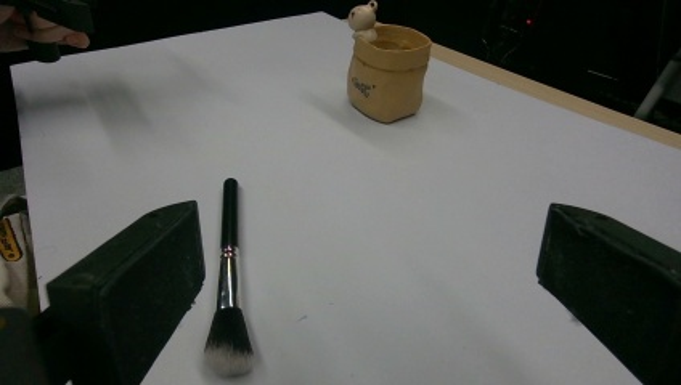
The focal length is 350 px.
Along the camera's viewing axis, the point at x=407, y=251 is 24 cm out.
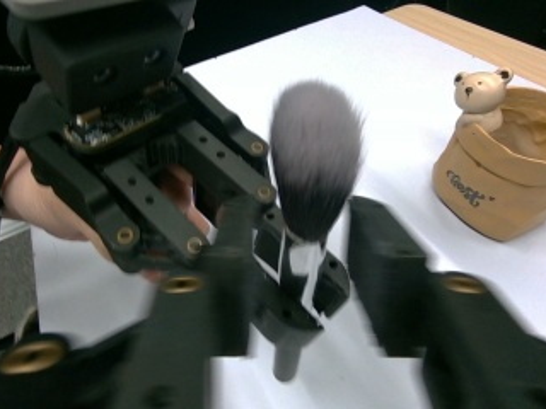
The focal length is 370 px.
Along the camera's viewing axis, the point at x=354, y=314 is 24 cm out.
